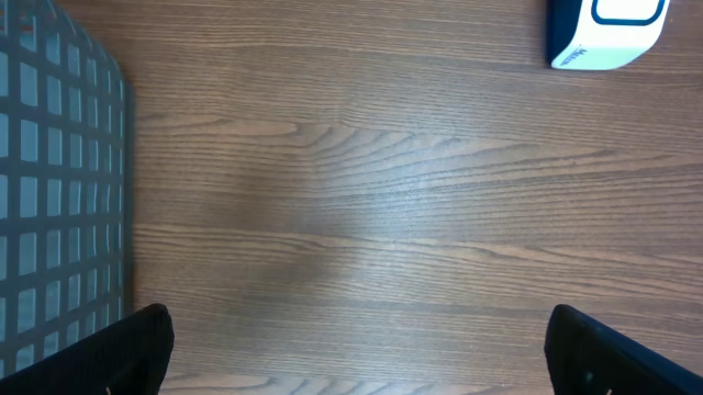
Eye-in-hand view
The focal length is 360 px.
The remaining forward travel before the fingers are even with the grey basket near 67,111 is 19.6 centimetres.
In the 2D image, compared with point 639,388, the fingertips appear higher.
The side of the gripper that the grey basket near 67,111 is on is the left.
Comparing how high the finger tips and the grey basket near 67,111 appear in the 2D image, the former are lower.
